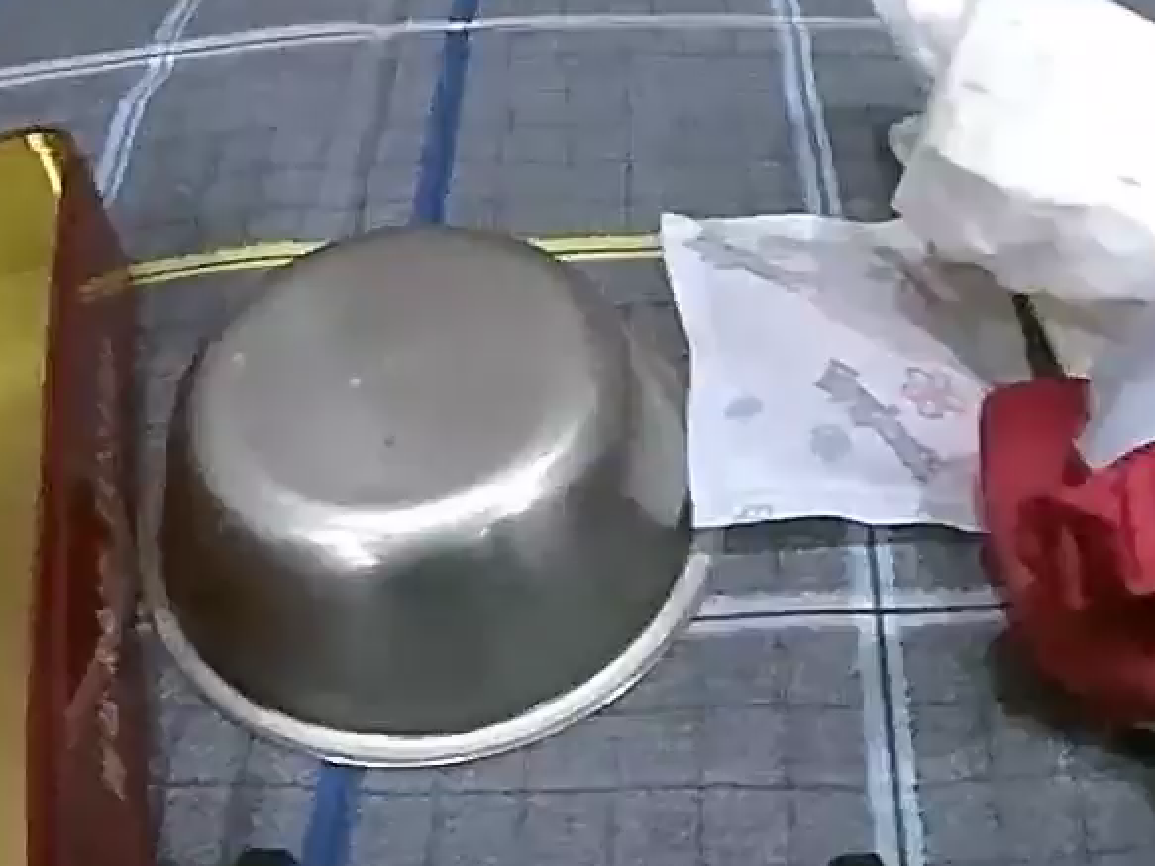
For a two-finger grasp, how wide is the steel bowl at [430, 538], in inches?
4.2 in

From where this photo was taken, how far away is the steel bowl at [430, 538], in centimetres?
The steel bowl at [430, 538] sits about 21.3 cm away.

